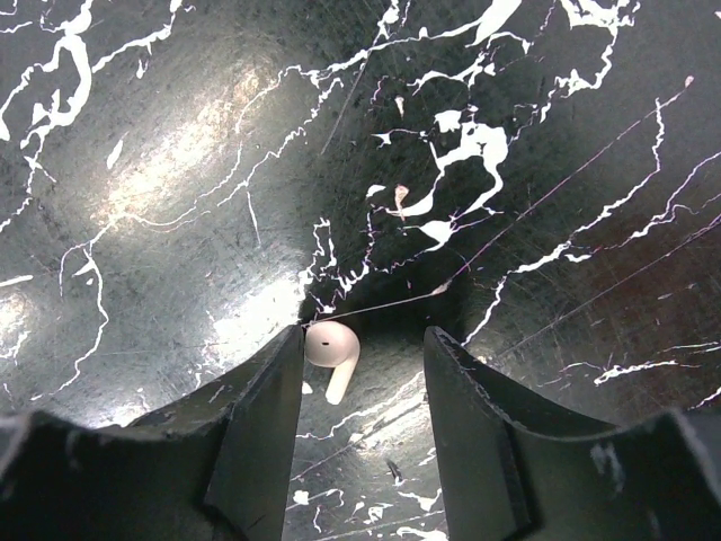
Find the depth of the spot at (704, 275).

5.6 in

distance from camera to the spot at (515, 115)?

5.2 in

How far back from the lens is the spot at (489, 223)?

5.6 in

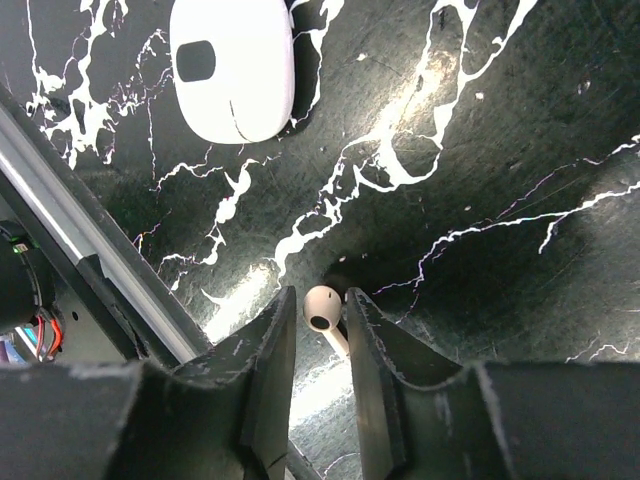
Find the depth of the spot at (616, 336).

4.5 in

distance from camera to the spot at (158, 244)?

7.8 in

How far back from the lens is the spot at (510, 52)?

4.3 in

